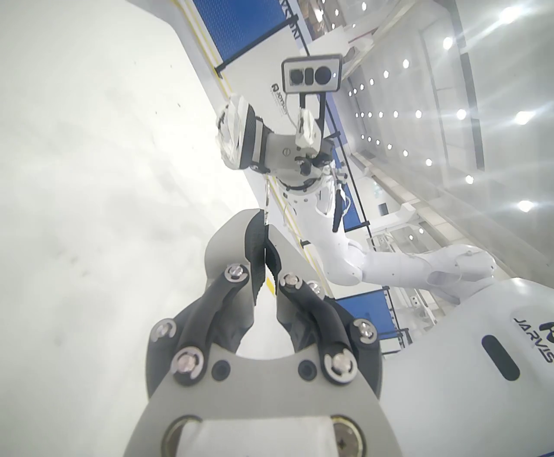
Looking at this photo, would you say the spot at column 100, row 105 is nearer to the camera than the spot at column 455, row 30?
A) Yes B) No
Answer: A
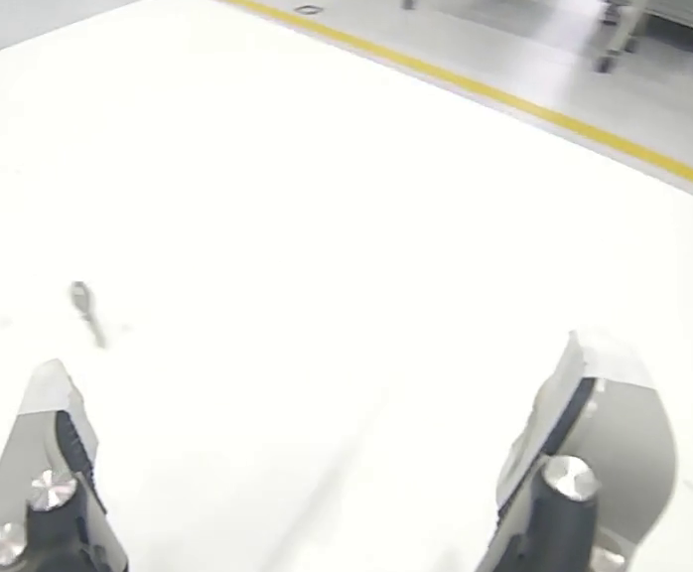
Looking at this photo, would you say the small silver key at column 86, row 310 is nearer to the camera than the spot at column 146, row 511?
A) No B) Yes
Answer: A
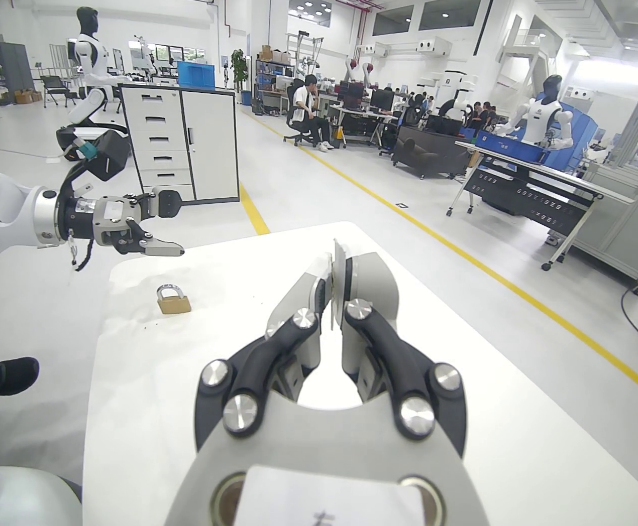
Looking at this photo, would you say the padlock at column 174, row 300 is nearer to the camera than the spot at column 433, row 149?
A) No B) Yes
Answer: B
